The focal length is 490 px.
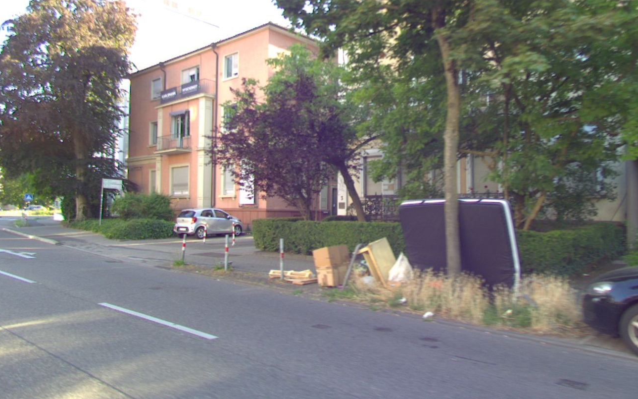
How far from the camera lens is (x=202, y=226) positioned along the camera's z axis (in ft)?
79.7

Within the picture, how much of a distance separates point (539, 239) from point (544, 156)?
1.63 metres

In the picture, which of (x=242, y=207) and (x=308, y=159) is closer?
(x=308, y=159)

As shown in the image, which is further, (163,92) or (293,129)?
(163,92)

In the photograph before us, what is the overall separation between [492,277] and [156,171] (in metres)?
29.5

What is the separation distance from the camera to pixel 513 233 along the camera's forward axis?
7537mm

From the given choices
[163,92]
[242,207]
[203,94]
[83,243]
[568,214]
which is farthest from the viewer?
[163,92]

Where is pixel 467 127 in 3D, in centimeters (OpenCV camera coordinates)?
(335, -158, 1102)

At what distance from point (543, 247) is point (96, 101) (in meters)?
34.7

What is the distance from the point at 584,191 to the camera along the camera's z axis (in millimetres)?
13350

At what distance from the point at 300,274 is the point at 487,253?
5.59 meters

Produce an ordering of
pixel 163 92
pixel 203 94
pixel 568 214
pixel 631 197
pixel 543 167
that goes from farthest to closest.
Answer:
1. pixel 163 92
2. pixel 203 94
3. pixel 631 197
4. pixel 568 214
5. pixel 543 167

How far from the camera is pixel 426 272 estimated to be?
876 cm

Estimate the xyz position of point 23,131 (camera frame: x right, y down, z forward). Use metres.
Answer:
(-17.90, -4.02, 30.35)

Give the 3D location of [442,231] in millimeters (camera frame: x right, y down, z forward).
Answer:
(2095, 527, 8320)

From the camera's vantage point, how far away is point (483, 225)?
776 cm

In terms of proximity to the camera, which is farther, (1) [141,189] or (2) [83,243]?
(1) [141,189]

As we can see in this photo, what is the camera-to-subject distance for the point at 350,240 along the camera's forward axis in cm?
1336

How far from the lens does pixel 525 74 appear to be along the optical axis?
6575 millimetres

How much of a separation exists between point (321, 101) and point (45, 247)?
14.2 m

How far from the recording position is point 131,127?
3806cm

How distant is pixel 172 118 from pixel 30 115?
8.01 m

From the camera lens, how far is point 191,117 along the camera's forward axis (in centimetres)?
3133
